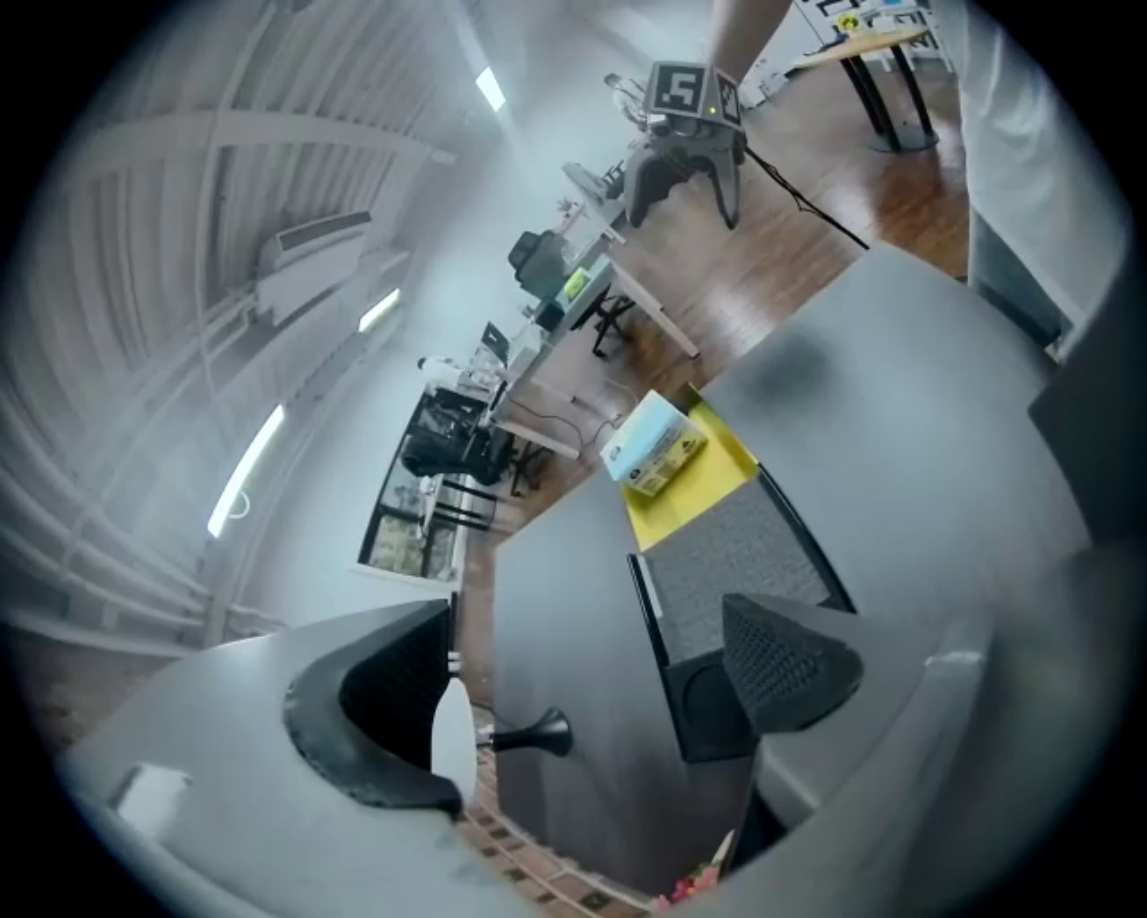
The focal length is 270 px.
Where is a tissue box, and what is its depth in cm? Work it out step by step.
Location: (649, 443)
Endpoints: (618, 481), (681, 413)
Span in pixels = √((681 − 618)² + (481 − 413)²) = 93 px
Physical span ≈ 12.7 cm
Distance from the camera = focal length × physical span / span in pixels = 270 × 12.7 / 93 = 36.9 cm
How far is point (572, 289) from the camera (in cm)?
113.6
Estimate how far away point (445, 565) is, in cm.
338.4
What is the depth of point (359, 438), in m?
3.261
